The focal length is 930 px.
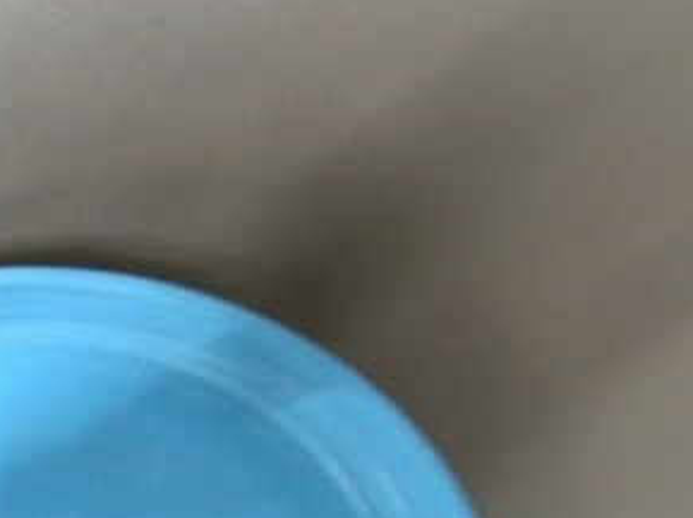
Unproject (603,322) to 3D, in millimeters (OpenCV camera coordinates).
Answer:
(58, 15, 220)

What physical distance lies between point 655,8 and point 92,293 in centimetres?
13.4

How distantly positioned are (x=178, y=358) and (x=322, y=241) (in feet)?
0.132

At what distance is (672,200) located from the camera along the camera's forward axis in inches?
8.56

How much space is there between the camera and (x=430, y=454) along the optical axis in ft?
0.622

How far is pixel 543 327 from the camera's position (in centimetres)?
21.7

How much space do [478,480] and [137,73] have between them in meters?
0.121

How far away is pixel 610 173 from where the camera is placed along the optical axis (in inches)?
8.37

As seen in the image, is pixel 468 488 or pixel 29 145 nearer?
pixel 29 145

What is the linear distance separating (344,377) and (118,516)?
6.0cm

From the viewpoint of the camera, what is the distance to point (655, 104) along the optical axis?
211 millimetres

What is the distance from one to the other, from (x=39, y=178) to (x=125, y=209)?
0.74 inches

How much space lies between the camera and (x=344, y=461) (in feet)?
0.646

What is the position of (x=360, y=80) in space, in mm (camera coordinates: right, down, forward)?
(3, -37, 196)

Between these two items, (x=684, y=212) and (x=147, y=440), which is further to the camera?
(x=684, y=212)

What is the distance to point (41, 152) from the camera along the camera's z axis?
0.184 meters

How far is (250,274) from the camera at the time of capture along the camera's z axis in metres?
0.199

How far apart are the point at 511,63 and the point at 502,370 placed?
69 millimetres

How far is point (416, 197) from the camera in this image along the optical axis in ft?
0.668

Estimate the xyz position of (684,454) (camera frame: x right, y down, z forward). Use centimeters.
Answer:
(8.0, 4.7, 23.2)

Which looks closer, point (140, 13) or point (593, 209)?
point (140, 13)
